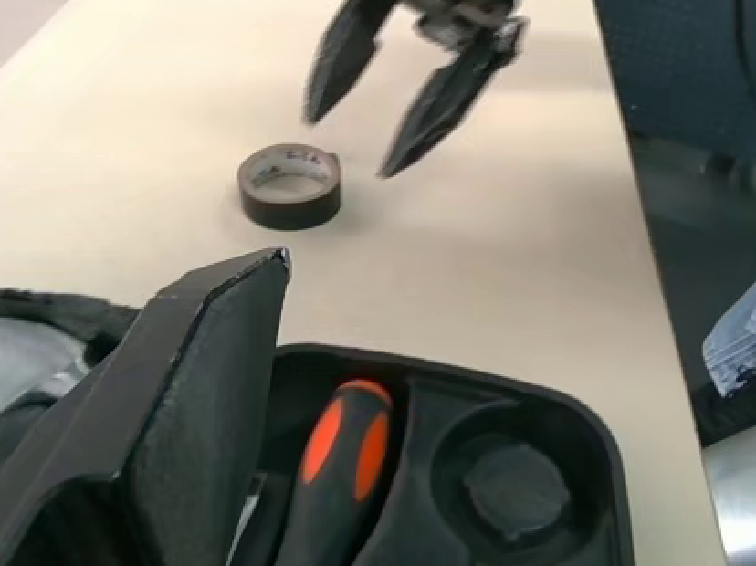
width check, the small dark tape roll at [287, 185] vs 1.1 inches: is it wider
yep
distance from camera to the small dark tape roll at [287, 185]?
14.3 inches
